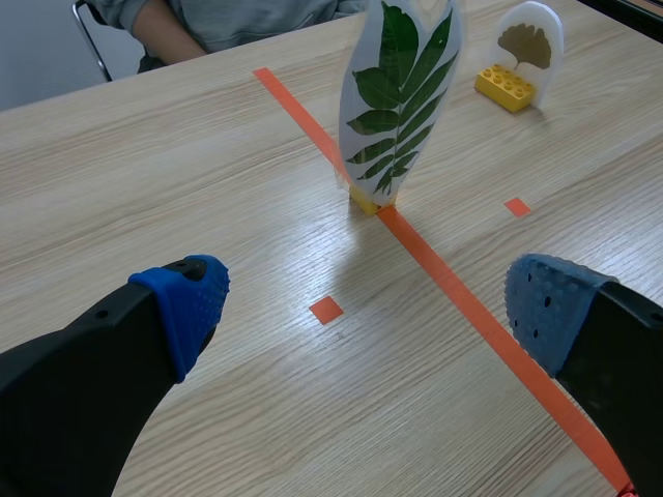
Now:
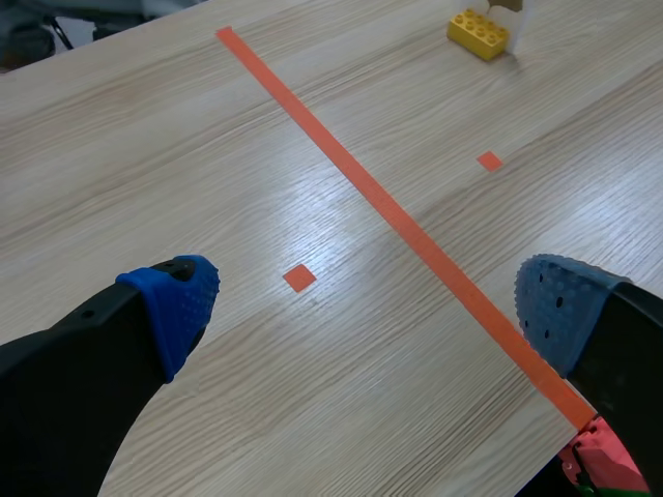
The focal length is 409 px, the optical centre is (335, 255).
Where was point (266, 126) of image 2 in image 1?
[299, 161]
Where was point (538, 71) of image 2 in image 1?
[563, 125]
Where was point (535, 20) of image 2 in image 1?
[559, 78]
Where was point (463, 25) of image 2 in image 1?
[491, 78]
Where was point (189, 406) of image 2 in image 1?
[205, 436]
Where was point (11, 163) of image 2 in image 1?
[49, 180]
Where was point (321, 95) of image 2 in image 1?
hidden
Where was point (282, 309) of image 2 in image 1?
[307, 340]
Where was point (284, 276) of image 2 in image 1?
[310, 308]
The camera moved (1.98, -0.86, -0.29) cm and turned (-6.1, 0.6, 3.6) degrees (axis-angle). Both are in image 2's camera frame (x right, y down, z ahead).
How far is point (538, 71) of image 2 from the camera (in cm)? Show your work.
Same point in image 1: (563, 125)
Lens distortion: small
With the camera's turn undone = (563, 125) rotated by (6.1, -0.6, -3.6) degrees = (557, 61)
Parallax in x = 557 − 538 = 19 px
Pixels from centre = 557 − 335 = 222 px
Depth = (focal length × move right − pixels from centre × move ahead) ÷ parallax = (409 × 1.98 − 222 × (-0.29)) ÷ 19 = (809.82 − (-64.38)) ÷ 19 = 874.2 ÷ 19 = 46.0 cm
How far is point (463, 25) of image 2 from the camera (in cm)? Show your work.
Same point in image 1: (491, 78)
Lens distortion: small
With the camera's turn undone = (491, 78) rotated by (6.1, -0.6, -3.6) degrees = (481, 14)
Parallax in x = 481 − 463 = 18 px
Pixels from centre = 481 − 335 = 146 px
Depth = (focal length × move right − pixels from centre × move ahead) ÷ parallax = (409 × 1.98 − 146 × (-0.29)) ÷ 18 = (809.82 − (-42.34)) ÷ 18 = 852.16 ÷ 18 = 47.3 cm
